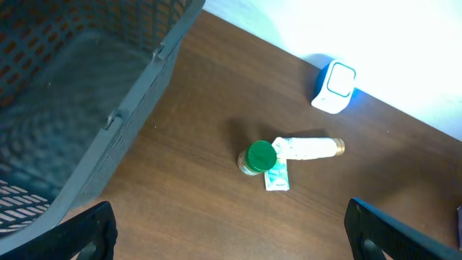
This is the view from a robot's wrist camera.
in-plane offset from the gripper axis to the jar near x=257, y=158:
right by 5 centimetres, down by 20 centimetres
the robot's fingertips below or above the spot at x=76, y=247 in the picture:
above
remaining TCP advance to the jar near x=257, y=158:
35 centimetres
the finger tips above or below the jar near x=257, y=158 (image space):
below
